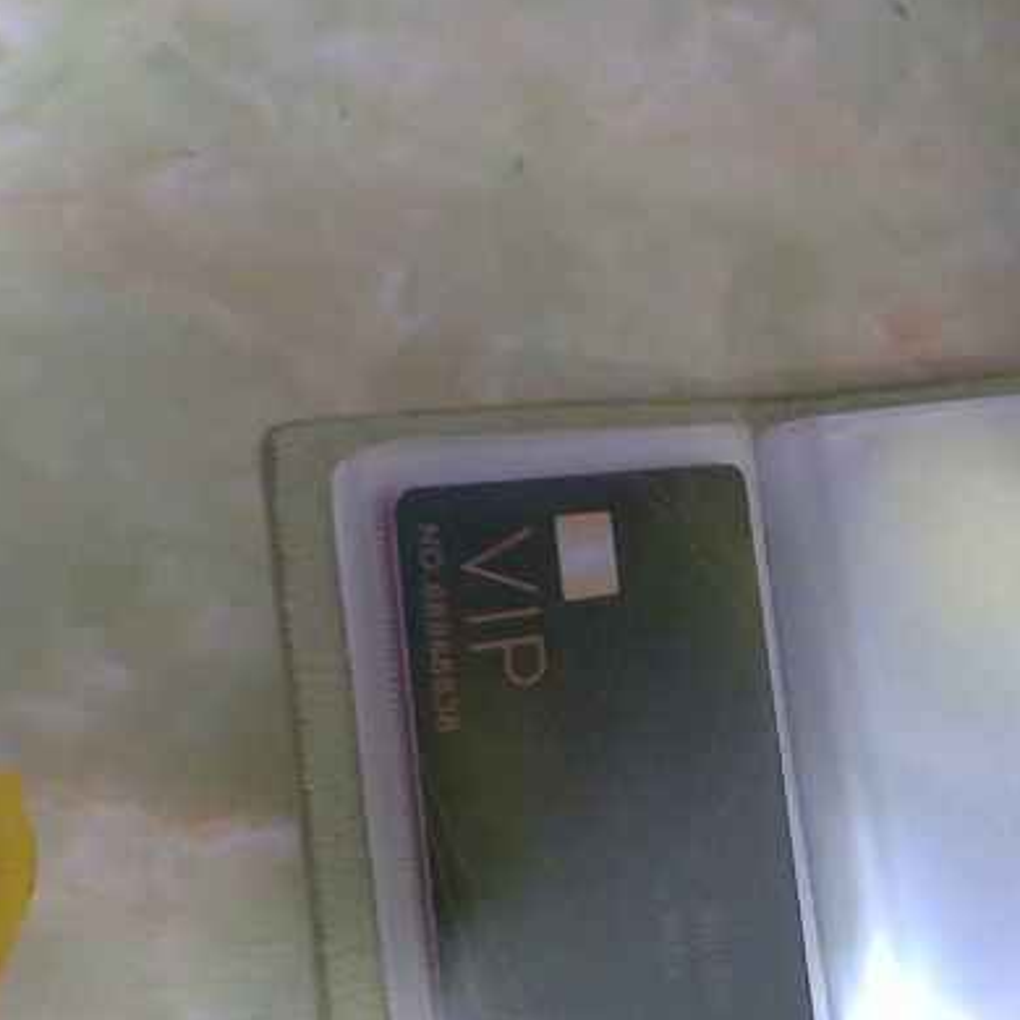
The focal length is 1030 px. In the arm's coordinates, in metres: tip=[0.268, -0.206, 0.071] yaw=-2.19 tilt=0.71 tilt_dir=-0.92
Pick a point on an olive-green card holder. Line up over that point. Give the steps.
Olive-green card holder: pixel (330, 733)
Going straight down, the gripper lands at: (452, 712)
Error right in the picture: about -0.015 m
Error up in the picture: about -0.005 m
Picture right, in the arm's axes = (cos(yaw), sin(yaw)) = (cos(-2.19), sin(-2.19)) = (-0.580, -0.814)
Picture up, in the arm's axes = (-sin(yaw), cos(yaw)) = (0.814, -0.580)
Move = error right * picture right + error up * picture up = -0.015 * (-0.580, -0.814) + (-0.005) * (0.814, -0.580) = (0.005, 0.015) m
Goal = tip + move = (0.268, -0.206) + (0.005, 0.015) = (0.273, -0.191) m
Length of the move = sqrt(0.005^2 + 0.015^2) = 0.016 m
Lined up to begin with (within 0.02 m)? 0.016 < 0.02, so yes
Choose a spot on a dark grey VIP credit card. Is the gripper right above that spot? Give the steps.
Dark grey VIP credit card: pixel (602, 783)
Going straight down, the gripper lands at: (452, 712)
Error right in the picture: about 0.021 m
Error up in the picture: about -0.010 m
Picture right, in the arm's axes = (cos(yaw), sin(yaw)) = (cos(-2.19), sin(-2.19)) = (-0.580, -0.814)
Picture up, in the arm's axes = (-sin(yaw), cos(yaw)) = (0.814, -0.580)
Move = error right * picture right + error up * picture up = 0.021 * (-0.580, -0.814) + (-0.010) * (0.814, -0.580) = (-0.020, -0.011) m
Goal = tip + move = (0.268, -0.206) + (-0.020, -0.011) = (0.248, -0.217) m
Length of the move = sqrt((-0.020)^2 + (-0.011)^2) = 0.023 m
Lined up (within 0.02 m)? 0.023 >= 0.02, so no
